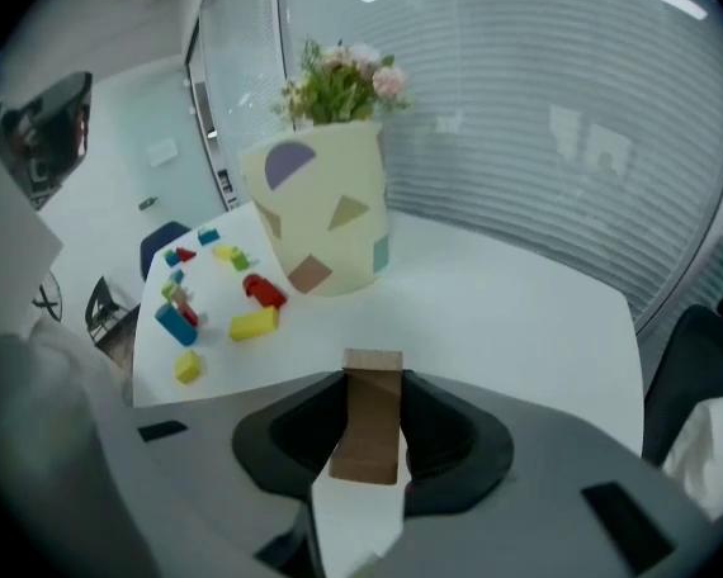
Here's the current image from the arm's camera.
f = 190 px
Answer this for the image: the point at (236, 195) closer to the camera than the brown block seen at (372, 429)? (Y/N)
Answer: N
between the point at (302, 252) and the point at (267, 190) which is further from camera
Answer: point at (302, 252)
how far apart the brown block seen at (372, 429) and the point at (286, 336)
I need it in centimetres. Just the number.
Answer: 15.3
